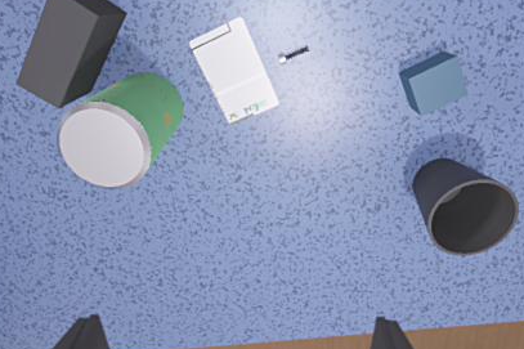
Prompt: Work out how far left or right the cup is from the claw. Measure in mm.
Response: 208 mm to the right

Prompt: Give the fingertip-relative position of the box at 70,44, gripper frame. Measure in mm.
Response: 147 mm to the left, 38 mm up, 236 mm forward

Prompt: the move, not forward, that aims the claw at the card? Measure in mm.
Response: 29 mm to the left, 4 mm up

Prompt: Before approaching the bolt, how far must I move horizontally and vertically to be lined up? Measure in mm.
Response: 20 mm to the right, 18 mm up

